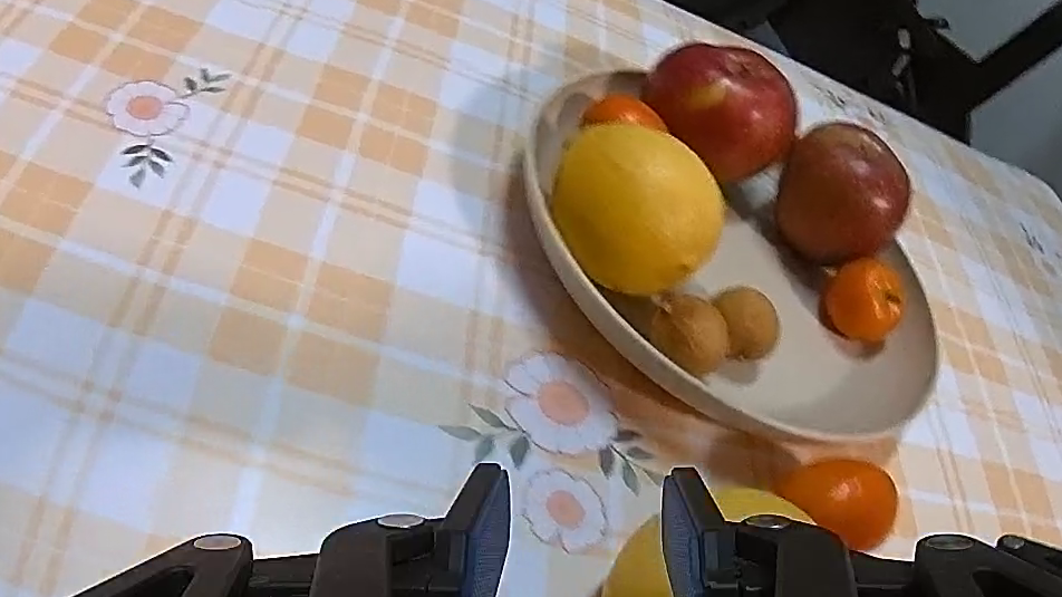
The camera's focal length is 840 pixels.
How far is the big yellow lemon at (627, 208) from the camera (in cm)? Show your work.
Physical size: about 5.8 cm
Edge pixels: (552, 190), (719, 232)
Size in pixels = sqrt((719 - 552)^2 + (232 - 190)^2) = 172 px
Distance = focal length * physical size / size in pixels = 840 * 5.8 / 172 = 28.3 cm
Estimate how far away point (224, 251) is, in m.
0.240
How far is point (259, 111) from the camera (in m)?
0.285
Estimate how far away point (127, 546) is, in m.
0.172
